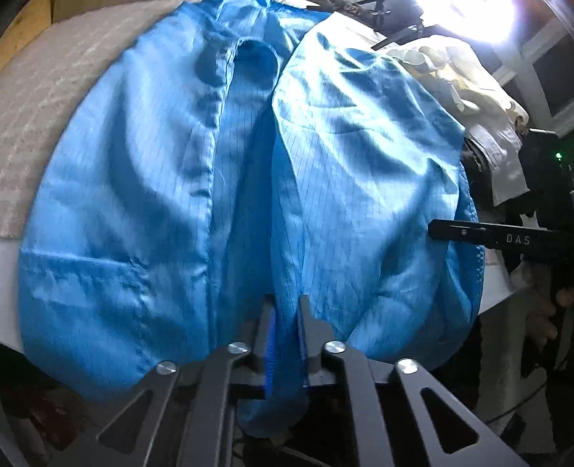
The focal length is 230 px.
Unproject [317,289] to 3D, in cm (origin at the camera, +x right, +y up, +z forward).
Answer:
(1.8, -3.3, 13.5)

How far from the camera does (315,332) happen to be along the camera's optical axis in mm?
90

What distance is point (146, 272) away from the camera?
113 mm

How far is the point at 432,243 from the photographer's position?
175mm

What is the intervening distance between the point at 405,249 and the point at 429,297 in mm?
47

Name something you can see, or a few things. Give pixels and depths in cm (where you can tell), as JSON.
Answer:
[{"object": "glaring light", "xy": [470, 8]}, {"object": "shiny blue garment", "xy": [168, 210], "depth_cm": 11.9}, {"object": "checked tablecloth", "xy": [35, 107]}]

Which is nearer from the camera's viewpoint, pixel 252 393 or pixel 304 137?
pixel 252 393

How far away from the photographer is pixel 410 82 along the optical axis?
10.18 inches

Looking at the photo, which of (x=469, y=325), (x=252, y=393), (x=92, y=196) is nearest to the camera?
(x=252, y=393)

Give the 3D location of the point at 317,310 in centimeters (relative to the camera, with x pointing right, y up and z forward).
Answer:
(1.8, -4.5, 13.2)

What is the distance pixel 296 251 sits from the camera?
0.123m

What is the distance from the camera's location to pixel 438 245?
176mm

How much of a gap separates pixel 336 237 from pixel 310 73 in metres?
0.185

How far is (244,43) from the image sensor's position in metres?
0.181

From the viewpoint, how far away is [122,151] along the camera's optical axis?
120 millimetres

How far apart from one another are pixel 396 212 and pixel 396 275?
4.8 cm

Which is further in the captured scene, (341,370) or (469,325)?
(469,325)

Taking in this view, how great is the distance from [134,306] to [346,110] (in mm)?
234
